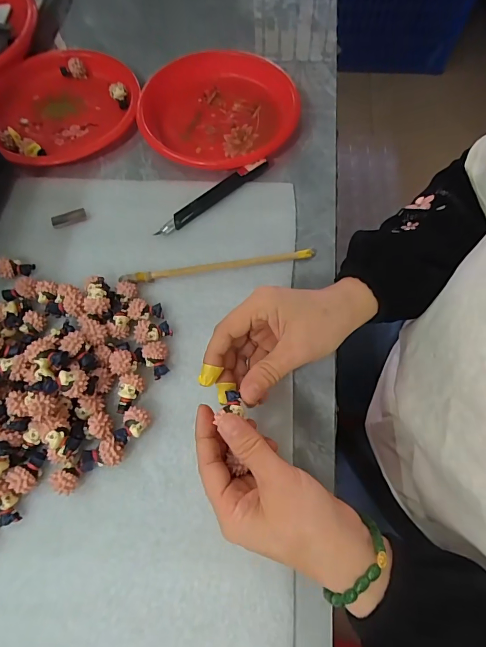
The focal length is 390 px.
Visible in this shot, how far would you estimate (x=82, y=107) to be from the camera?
46.1 centimetres

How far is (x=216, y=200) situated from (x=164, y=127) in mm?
116

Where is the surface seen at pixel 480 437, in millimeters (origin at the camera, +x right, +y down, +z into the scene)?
(146, 69, 240)

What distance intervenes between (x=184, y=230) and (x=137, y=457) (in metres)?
0.21

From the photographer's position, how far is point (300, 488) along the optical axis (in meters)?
0.23

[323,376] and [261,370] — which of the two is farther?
[323,376]

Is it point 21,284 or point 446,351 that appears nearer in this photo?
point 446,351

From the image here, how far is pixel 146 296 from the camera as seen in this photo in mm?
359

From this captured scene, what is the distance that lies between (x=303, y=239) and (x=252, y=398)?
0.590 ft

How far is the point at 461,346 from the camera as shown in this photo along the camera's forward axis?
257mm

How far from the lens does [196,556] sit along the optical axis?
11.33 inches

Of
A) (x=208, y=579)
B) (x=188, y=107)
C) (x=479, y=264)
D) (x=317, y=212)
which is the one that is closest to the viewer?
(x=479, y=264)

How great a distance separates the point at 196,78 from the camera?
451mm

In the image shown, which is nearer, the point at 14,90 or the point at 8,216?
the point at 8,216

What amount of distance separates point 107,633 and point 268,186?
1.273ft

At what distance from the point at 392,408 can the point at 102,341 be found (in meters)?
0.28

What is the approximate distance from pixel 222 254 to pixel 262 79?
249 mm

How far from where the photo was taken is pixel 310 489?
235mm

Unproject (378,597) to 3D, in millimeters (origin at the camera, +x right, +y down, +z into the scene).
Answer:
(72, 145, 216)

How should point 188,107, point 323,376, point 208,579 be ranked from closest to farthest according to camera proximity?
point 208,579
point 323,376
point 188,107

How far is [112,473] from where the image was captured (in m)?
0.31

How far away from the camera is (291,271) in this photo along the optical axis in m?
0.37

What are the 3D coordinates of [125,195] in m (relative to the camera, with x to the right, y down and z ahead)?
(-0.125, -0.137, 0.405)
